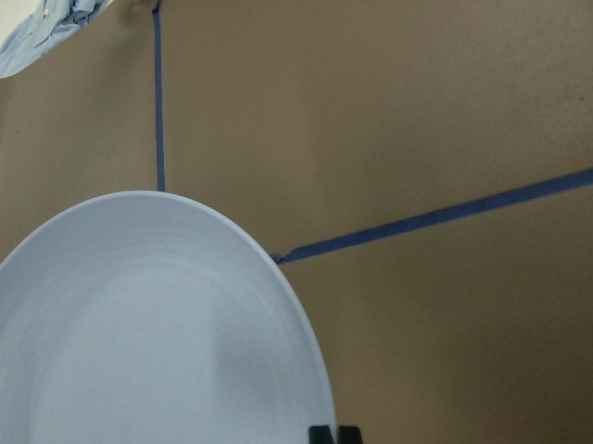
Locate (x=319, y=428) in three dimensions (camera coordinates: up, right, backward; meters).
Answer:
(-0.080, 0.008, -0.164)

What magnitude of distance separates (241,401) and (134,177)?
0.33 m

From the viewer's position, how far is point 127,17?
54.5 centimetres

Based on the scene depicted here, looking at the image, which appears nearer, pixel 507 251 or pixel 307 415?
pixel 307 415

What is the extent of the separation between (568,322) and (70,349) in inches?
10.85

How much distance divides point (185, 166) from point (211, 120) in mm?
52

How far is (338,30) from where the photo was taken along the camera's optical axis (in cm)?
37.6

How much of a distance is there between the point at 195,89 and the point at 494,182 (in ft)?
1.02

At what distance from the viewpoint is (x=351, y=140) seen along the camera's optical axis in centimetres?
34.5

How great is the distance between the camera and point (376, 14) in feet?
1.18

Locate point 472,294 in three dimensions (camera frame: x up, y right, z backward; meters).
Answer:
(-0.048, 0.112, -0.276)

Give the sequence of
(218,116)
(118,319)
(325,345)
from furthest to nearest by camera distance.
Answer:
(218,116), (325,345), (118,319)

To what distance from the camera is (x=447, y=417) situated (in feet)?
0.88

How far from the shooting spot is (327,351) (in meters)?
0.31

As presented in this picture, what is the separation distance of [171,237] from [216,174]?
0.21 meters

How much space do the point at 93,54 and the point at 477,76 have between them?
488mm

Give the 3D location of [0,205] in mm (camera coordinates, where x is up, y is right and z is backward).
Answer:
(20, -407, -584)

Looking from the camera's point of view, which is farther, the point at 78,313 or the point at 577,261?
the point at 577,261

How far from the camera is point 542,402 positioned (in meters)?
0.25

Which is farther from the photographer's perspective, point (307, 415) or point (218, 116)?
point (218, 116)

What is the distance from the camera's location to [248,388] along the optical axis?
199 mm

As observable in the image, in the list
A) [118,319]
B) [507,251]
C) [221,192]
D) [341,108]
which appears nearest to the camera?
[118,319]

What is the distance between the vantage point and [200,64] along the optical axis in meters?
0.46
